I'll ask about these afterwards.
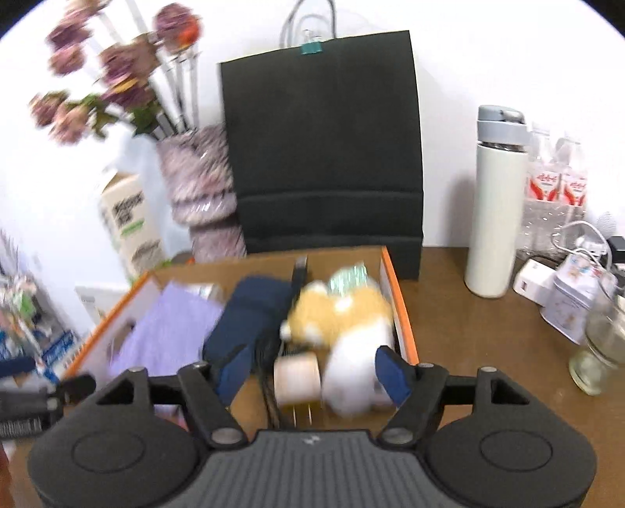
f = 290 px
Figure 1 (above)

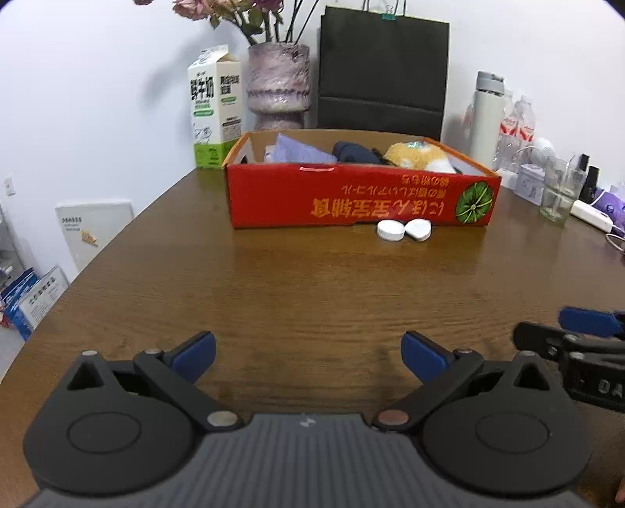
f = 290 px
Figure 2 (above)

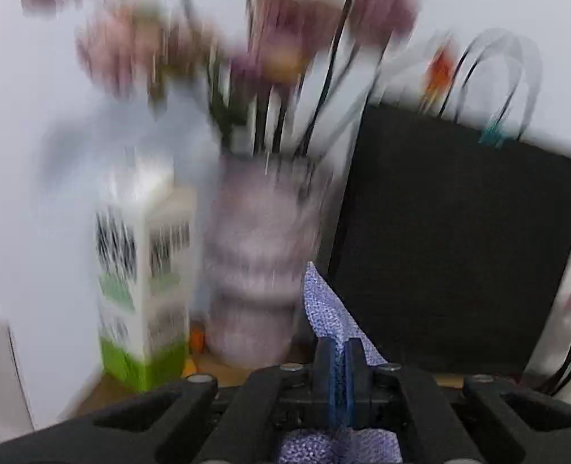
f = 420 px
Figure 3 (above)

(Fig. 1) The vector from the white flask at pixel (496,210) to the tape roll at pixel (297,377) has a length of 27.5 cm.
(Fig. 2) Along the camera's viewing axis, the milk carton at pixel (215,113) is 43.9 cm out.
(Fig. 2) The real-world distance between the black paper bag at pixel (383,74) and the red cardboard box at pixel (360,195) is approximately 35.0 cm.
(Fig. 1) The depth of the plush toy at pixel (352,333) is 24.4 cm.
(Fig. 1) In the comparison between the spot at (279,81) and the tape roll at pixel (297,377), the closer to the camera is the tape roll at pixel (297,377).
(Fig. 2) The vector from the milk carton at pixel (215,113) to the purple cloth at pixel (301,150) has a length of 18.3 cm.
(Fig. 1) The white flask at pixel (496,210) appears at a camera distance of 27.4 cm.
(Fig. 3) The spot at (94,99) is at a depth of 54.0 cm.
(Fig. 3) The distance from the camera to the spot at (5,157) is 58.7 cm.
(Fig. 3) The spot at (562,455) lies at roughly 5.1 cm from the camera.
